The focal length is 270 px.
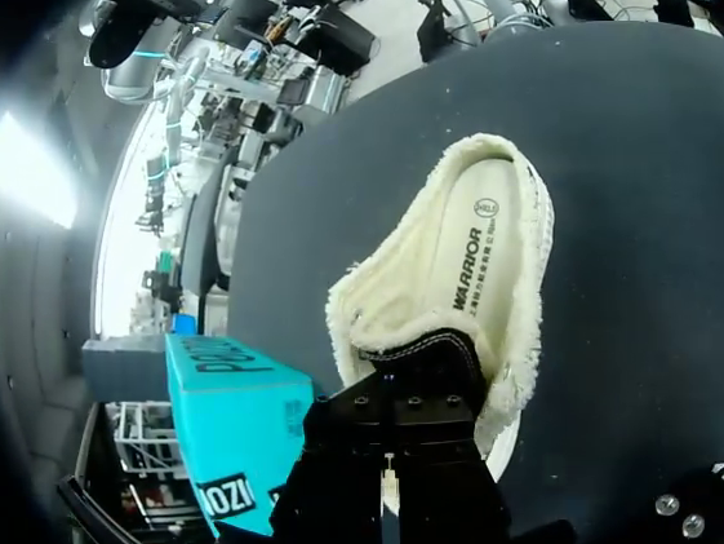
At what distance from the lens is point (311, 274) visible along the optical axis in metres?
0.331

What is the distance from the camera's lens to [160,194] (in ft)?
3.496

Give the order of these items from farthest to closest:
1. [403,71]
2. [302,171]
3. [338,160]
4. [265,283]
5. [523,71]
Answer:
[403,71] > [265,283] > [302,171] > [338,160] > [523,71]

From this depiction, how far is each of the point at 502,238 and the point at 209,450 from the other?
0.311 metres

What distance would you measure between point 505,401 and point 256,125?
2528mm

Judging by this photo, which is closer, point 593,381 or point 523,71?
point 593,381

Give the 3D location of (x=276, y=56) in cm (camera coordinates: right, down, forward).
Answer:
(-129.3, -303.3, 282.6)

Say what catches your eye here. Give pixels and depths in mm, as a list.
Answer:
- tongue [422, 353]: 106 mm

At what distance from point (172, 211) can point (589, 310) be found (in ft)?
18.333

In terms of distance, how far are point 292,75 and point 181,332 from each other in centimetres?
272.0

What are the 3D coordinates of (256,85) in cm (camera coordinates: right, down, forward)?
(-84.2, -140.5, 161.0)

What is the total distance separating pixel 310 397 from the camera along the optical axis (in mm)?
292

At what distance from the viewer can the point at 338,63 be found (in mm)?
1696

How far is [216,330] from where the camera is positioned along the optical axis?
1.193 meters

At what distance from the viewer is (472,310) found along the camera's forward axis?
146 mm

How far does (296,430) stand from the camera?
271mm

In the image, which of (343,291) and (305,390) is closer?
(343,291)

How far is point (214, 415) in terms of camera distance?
0.211 meters
